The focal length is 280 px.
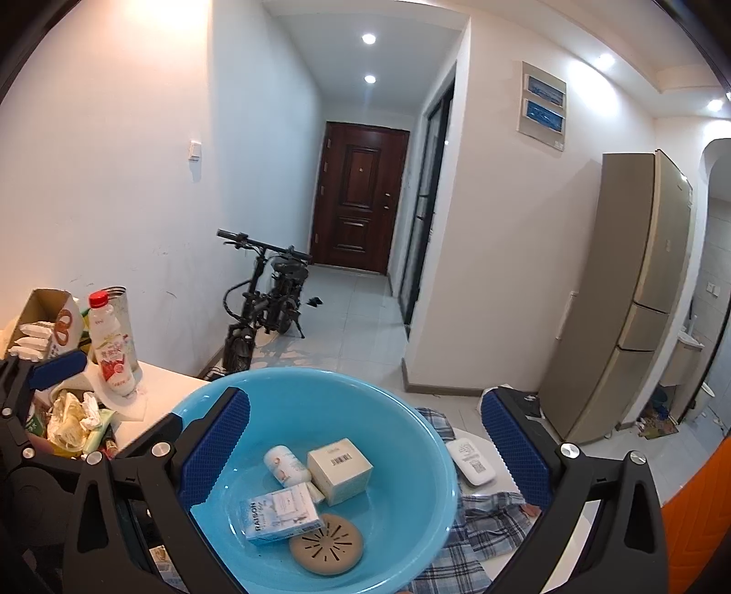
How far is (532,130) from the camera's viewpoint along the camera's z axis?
3.482 feet

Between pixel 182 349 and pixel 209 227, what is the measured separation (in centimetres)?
65.7

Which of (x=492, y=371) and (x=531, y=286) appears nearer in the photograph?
(x=531, y=286)

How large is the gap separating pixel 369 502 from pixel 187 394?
358 mm

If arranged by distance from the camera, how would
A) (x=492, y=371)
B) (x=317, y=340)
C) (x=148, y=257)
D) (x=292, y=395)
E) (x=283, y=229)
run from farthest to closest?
(x=283, y=229), (x=317, y=340), (x=492, y=371), (x=148, y=257), (x=292, y=395)

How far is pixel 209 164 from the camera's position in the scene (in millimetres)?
1130

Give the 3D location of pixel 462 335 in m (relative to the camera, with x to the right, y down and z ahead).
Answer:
(0.548, 0.153, 1.517)

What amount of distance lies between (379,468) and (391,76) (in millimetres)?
3123

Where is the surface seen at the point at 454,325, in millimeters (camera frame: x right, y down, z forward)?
(493, 94, 1496)

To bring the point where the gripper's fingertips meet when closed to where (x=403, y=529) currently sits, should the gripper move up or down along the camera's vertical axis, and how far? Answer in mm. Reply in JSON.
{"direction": "down", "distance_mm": 185}

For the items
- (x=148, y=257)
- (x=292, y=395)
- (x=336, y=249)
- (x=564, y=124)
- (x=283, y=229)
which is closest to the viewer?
(x=292, y=395)

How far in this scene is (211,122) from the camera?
3.285ft

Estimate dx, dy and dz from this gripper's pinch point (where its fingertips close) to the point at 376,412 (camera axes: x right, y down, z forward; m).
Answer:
(0.012, 0.093, 0.202)

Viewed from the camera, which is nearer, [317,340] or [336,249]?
[317,340]

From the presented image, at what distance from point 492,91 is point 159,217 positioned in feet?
5.503

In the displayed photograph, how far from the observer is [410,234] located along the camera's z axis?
115.12 inches

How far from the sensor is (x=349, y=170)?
3.503 metres

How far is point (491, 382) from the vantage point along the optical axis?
1.632m

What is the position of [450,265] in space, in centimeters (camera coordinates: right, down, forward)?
(43.4, -21.8, 137.5)

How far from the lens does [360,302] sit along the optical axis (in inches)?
116.50

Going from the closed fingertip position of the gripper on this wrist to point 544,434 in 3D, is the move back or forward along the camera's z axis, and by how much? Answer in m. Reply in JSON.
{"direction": "back", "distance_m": 0.057}

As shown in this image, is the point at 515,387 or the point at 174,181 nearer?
the point at 174,181

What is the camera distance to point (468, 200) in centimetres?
124.6

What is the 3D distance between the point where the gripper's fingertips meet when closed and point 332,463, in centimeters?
21.6

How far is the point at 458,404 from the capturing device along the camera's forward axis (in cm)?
160.1

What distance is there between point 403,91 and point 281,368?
3284 mm

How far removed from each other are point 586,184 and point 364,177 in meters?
2.931
